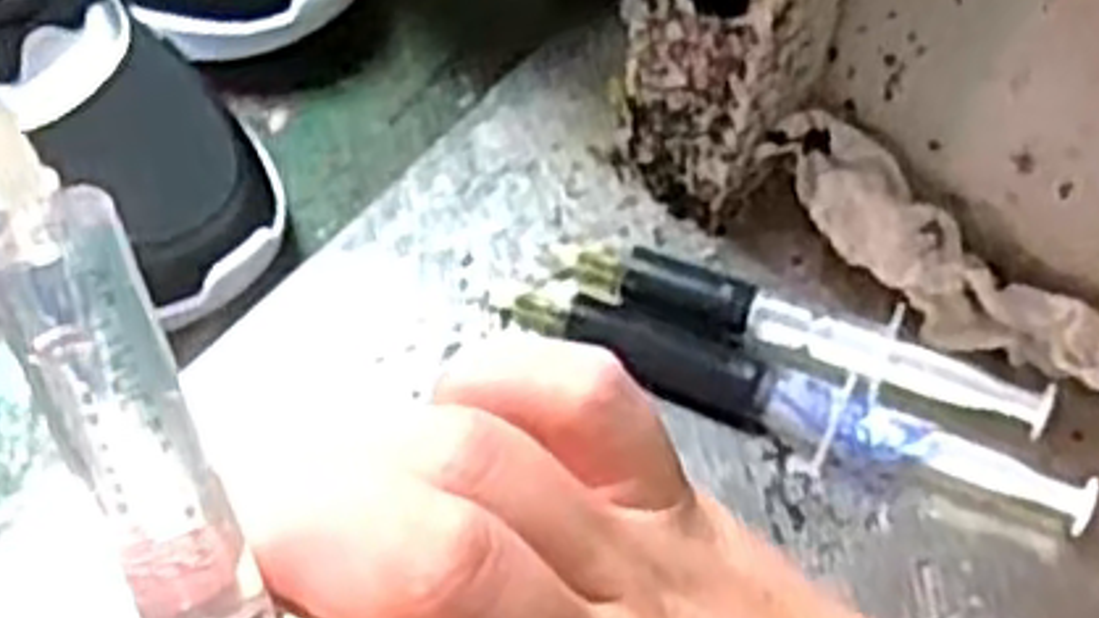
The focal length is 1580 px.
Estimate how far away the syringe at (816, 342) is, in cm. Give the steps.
Edge pixels: (556, 251), (1055, 411)
Physical size ≈ 14.9 cm
Size in the image = √((1055 − 556)² + (411 − 251)²) = 524 px
Depth = focal length × physical size / size in the image = 1580 × 14.9 / 524 = 44.9 cm
